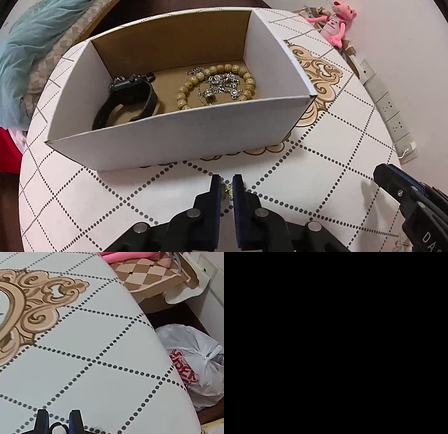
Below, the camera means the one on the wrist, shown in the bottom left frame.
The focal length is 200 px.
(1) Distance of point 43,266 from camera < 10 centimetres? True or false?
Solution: false
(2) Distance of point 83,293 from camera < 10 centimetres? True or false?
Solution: false
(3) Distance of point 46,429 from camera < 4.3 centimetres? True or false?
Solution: false
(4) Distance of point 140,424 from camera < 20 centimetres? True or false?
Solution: true
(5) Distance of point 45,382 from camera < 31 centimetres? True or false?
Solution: true
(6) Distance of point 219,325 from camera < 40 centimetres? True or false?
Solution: false
